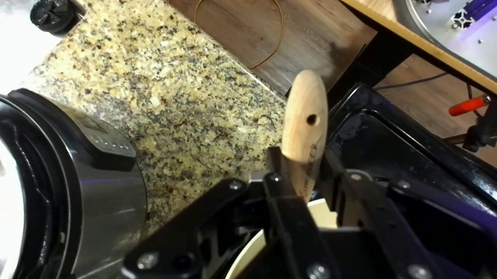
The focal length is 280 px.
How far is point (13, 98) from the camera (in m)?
0.246
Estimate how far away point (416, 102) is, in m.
1.309
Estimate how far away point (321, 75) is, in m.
1.315
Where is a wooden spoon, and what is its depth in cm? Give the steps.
Position in the image: (300, 133)
Endpoints: (282, 132), (326, 137)
Size in the image = √((326 - 282)² + (137 - 132)²) = 44 px
Real size ≈ 2.3 cm
Distance from the camera = focal length · real size / size in the image = 280 · 2.3 / 44 = 14.6 cm
